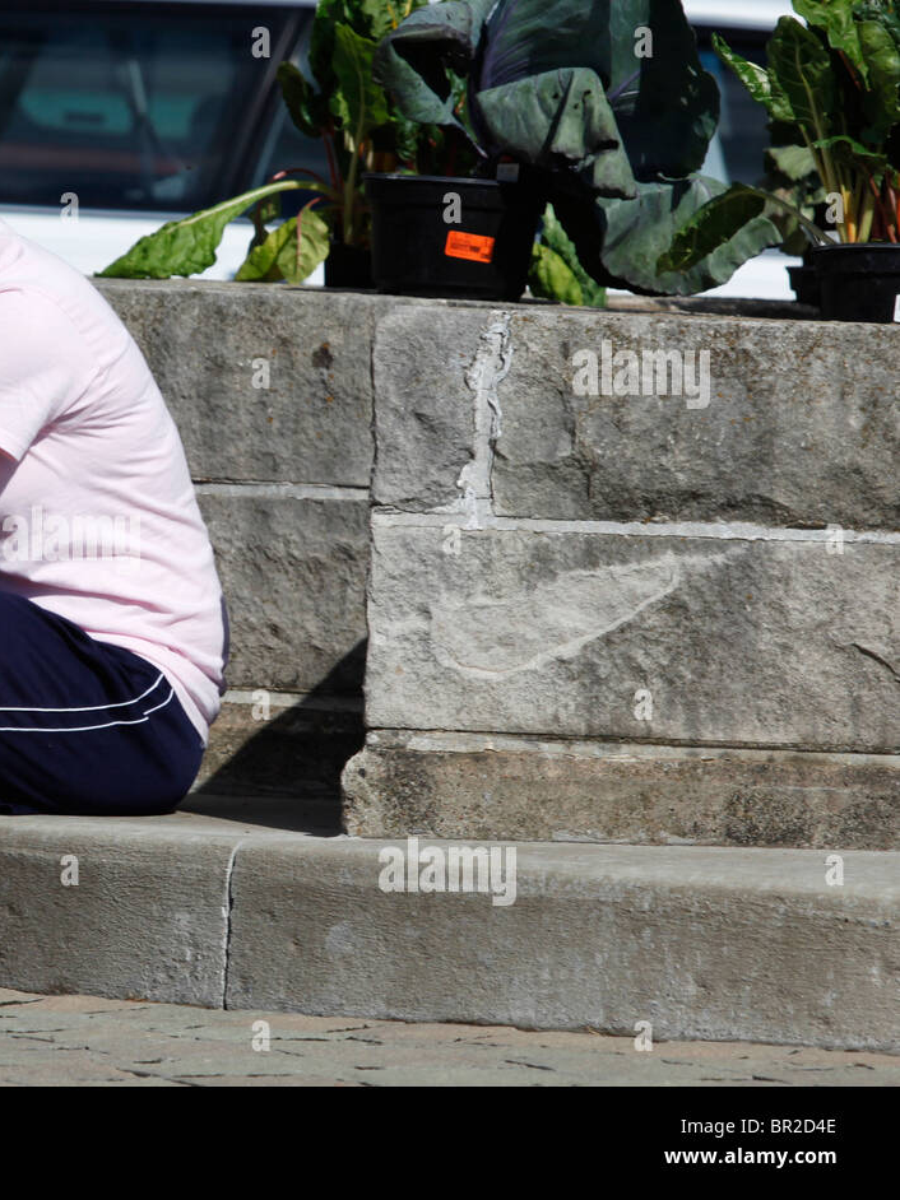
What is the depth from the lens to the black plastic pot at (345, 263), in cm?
849.2
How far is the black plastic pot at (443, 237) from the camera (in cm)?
745.7
